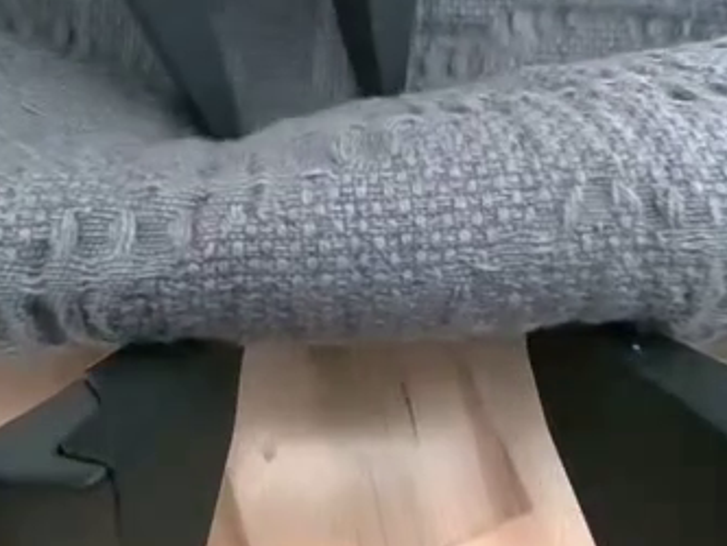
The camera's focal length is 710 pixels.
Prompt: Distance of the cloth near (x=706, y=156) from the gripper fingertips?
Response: 1.9 inches.

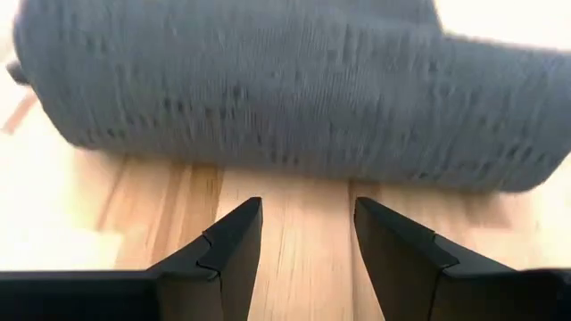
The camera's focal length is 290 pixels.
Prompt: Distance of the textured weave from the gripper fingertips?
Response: 1.8 inches.

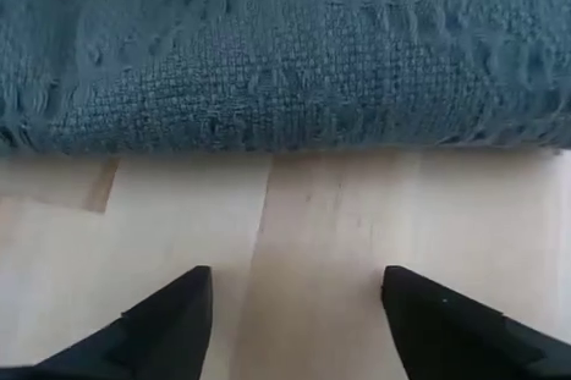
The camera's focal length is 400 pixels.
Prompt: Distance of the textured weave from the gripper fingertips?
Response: 3.1 inches.

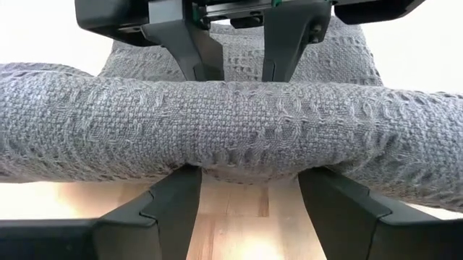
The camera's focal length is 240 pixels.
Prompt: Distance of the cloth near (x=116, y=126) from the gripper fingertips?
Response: 2.4 inches.

